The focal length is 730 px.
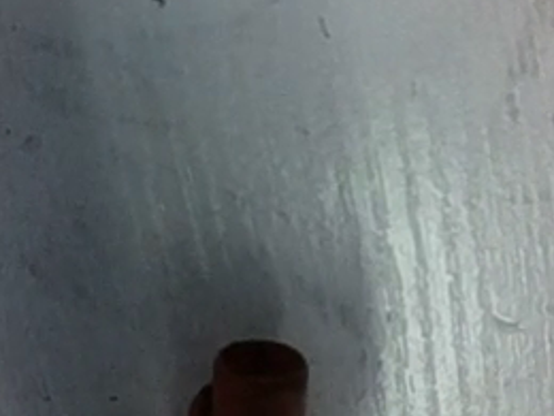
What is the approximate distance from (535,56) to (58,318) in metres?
0.066

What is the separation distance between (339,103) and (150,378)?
41 millimetres

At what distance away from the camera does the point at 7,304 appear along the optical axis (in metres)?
0.084

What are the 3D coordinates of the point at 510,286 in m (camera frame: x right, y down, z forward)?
(0.030, 0.010, 0.090)

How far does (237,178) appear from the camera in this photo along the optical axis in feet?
0.271

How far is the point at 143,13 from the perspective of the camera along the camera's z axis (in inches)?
3.02

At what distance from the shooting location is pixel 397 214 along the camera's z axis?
8.5 cm

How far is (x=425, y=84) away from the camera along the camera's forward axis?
0.082 metres

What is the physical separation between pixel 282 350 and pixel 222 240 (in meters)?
0.015

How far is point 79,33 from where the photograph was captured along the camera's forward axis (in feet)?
0.251

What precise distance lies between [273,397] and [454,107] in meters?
0.039

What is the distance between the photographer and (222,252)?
85mm

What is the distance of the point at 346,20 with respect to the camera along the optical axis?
79mm

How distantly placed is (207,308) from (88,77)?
0.030m

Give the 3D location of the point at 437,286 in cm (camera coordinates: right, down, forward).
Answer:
(2.0, 1.0, 8.8)

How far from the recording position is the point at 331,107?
81 millimetres

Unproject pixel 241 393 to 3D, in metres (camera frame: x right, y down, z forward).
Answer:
(-0.004, 0.021, 0.081)
